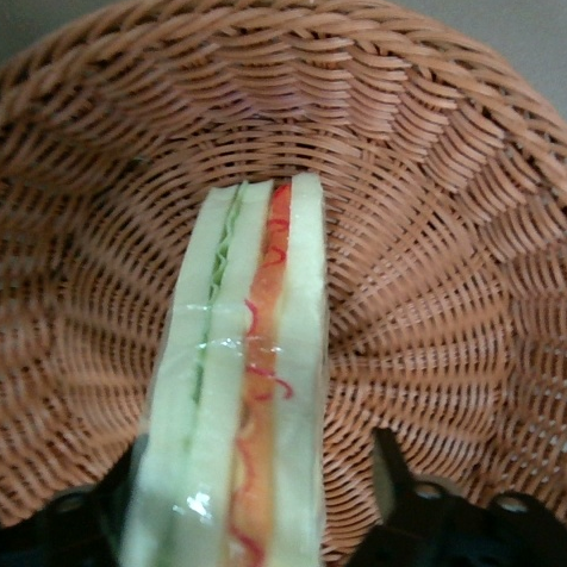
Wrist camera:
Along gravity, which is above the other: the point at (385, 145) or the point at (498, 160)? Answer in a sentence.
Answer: The point at (498, 160) is higher.
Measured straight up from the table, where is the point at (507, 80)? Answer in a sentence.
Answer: It's 5.2 cm up.
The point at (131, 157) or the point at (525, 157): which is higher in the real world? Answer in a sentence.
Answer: The point at (525, 157) is higher.
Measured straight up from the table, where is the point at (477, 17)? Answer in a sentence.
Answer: Its height is 0.0 cm.
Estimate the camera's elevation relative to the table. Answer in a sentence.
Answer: The camera is at 21.1 cm.
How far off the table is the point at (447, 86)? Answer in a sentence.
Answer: It's 4.8 cm up.
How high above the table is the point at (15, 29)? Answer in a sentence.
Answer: Its height is 0.0 cm.
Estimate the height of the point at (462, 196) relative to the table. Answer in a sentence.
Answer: Its height is 1.8 cm.
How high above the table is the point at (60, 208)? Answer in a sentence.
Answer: Its height is 2.2 cm.
